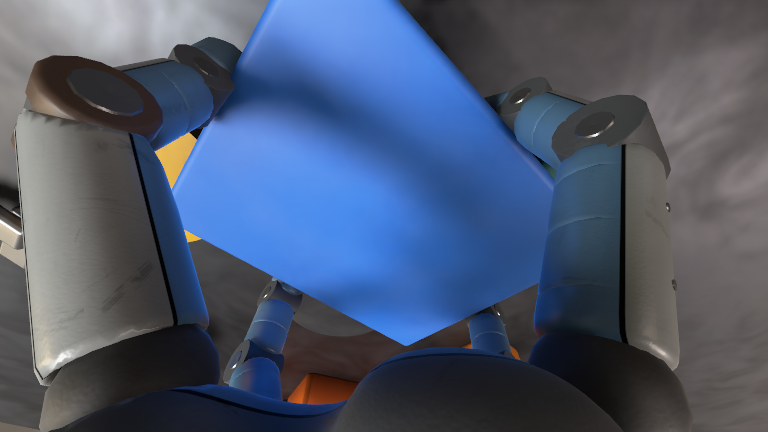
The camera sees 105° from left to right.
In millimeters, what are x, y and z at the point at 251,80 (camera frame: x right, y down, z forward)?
(-48, -49, 106)

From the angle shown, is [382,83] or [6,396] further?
[6,396]

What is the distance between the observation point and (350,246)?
15.6 cm

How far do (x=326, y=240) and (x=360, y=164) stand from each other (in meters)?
0.050

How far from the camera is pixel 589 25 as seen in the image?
13.7 cm

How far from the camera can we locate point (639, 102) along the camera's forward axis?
0.071m

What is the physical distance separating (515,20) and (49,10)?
0.210 m

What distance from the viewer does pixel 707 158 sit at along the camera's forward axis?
0.179 meters

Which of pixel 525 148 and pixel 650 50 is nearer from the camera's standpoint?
pixel 525 148

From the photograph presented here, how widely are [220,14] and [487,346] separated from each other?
8.33 inches

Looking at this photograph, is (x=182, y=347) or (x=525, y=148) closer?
(x=182, y=347)

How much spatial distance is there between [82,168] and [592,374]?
0.095m

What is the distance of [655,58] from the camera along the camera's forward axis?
0.477 feet

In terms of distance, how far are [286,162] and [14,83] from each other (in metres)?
0.155

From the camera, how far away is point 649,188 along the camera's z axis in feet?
0.204

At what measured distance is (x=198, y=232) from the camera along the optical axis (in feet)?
0.512

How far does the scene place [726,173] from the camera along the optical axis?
186mm

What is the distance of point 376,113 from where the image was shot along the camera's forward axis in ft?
0.365

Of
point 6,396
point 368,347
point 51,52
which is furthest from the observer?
point 6,396

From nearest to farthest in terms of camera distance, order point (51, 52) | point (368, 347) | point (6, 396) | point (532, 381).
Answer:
point (532, 381)
point (51, 52)
point (368, 347)
point (6, 396)

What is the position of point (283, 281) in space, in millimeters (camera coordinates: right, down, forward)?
(-61, 40, 179)

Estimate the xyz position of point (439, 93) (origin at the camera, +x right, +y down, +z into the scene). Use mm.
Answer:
(20, -44, 105)
